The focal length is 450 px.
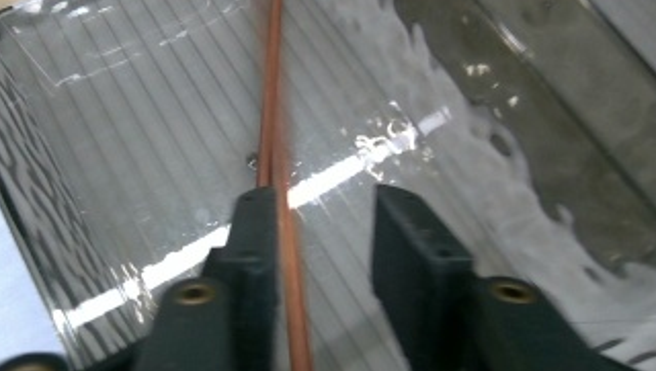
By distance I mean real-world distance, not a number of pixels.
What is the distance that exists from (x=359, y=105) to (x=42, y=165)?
0.454 feet

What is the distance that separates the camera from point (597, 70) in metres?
0.16

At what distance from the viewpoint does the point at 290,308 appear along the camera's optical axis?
0.584ft

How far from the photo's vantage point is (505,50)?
6.12 inches

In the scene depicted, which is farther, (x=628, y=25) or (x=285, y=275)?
(x=628, y=25)

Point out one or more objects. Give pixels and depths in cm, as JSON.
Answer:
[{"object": "chopsticks", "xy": [271, 130], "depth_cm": 19.7}]

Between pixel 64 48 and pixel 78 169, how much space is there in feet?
0.21

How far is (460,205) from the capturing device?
0.21 meters

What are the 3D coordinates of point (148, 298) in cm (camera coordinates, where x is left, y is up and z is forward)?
(7.1, -4.5, 17.0)

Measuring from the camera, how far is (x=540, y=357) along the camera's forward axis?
58mm

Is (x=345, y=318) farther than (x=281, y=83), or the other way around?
(x=281, y=83)

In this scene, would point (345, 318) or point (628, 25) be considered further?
point (628, 25)

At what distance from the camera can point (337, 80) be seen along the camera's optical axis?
219 mm

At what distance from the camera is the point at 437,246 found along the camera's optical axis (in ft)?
0.26

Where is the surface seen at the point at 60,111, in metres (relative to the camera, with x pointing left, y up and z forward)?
(0.120, 0.033, 0.189)

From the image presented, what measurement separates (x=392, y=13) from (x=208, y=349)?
16.8 centimetres

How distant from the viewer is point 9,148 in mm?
128

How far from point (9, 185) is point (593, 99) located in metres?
0.19
